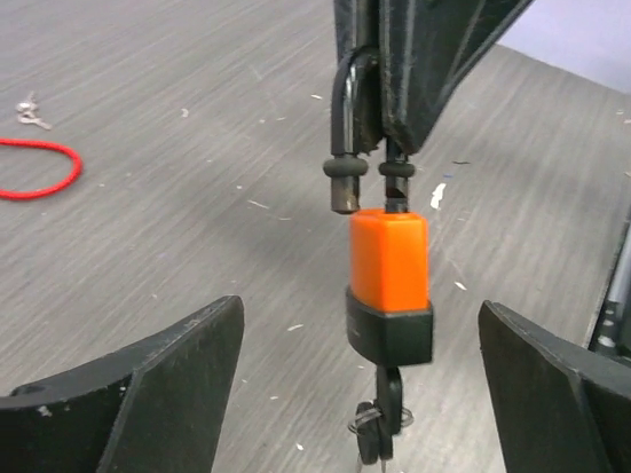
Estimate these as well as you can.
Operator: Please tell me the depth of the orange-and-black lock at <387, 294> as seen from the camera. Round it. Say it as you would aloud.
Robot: Twelve centimetres.
